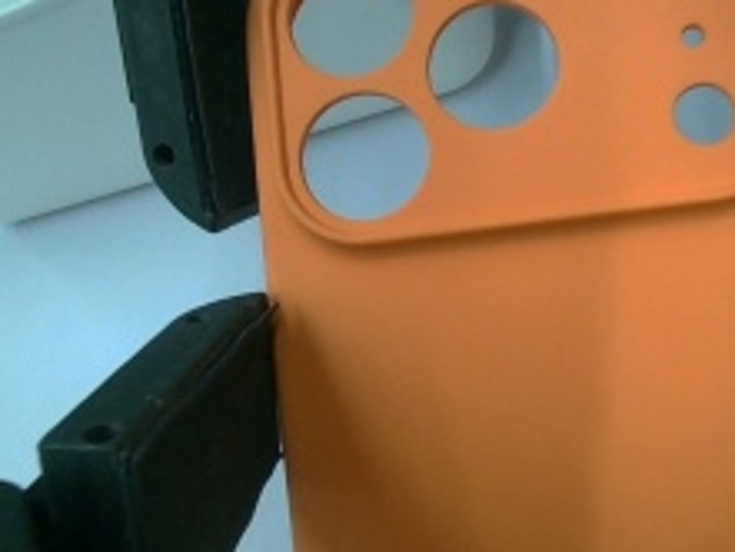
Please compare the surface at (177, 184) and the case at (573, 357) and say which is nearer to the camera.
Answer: The case at (573, 357).
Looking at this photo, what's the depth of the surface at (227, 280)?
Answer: 28.2 cm.
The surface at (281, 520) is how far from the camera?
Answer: 22.4 cm.
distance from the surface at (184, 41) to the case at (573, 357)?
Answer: 6.4 cm.
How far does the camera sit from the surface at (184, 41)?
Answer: 9.9 cm.
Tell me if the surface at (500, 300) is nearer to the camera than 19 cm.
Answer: Yes.
